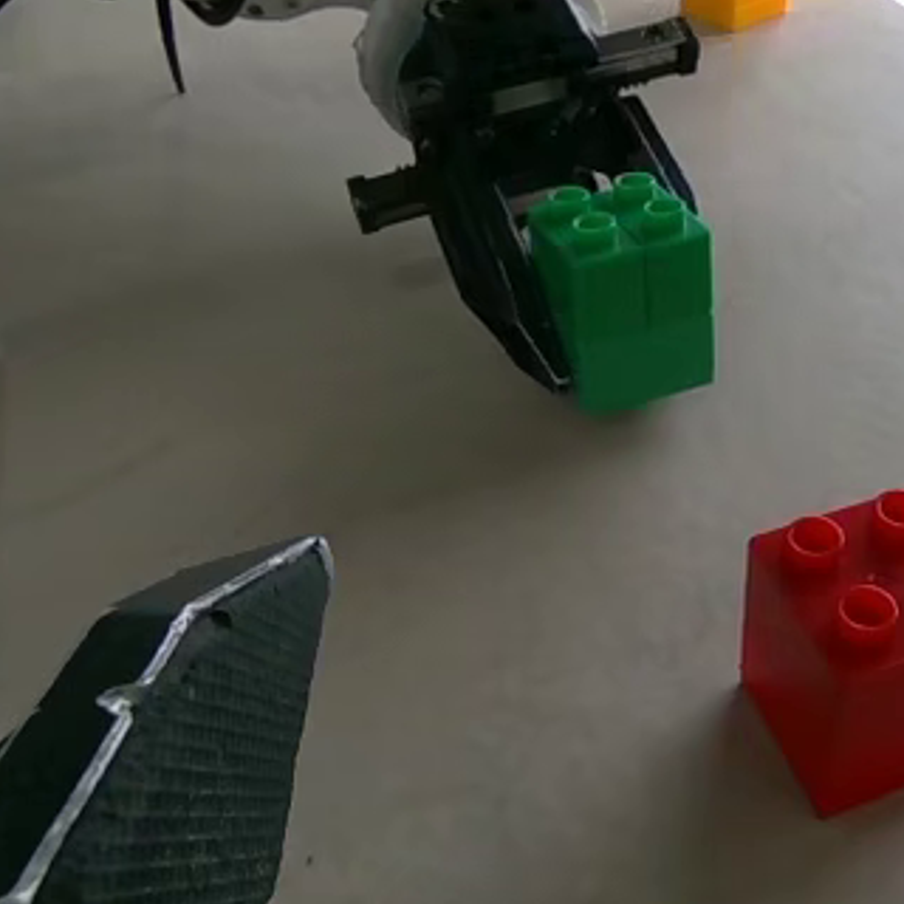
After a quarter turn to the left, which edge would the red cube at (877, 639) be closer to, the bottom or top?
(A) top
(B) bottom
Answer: (A)
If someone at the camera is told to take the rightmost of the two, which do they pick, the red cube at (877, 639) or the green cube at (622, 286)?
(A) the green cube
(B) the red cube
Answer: (B)
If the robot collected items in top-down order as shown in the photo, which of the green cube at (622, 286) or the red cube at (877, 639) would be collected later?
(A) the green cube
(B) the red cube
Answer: (B)
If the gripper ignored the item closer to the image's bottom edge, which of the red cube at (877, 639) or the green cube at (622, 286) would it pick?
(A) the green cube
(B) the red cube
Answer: (A)
